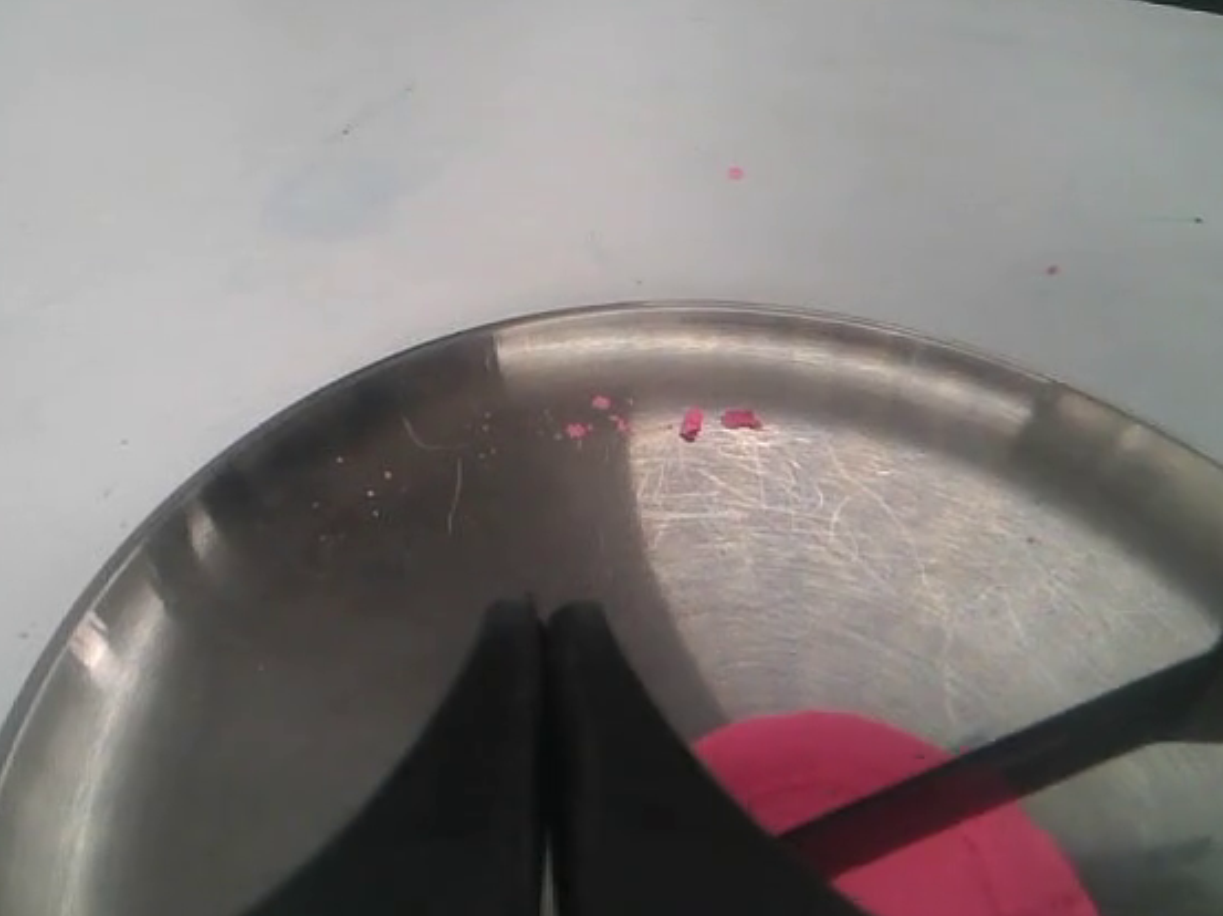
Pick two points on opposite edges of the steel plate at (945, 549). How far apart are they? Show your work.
Physical span: about 23.9 cm
Edges: (4, 732), (1139, 422)
Span in the image = sqrt((1139 - 4)^2 + (732 - 422)^2) = 1177 px
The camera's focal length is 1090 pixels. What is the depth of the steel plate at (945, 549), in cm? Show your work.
Depth = focal length * physical span / span in the image = 1090 * 23.9 / 1177 = 22.1 cm
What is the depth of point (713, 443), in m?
0.262
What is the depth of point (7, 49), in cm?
42.2
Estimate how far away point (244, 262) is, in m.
0.318
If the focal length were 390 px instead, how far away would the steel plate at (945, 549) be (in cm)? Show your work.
Depth = focal length * physical span / span in the image = 390 * 23.9 / 1177 = 7.9 cm
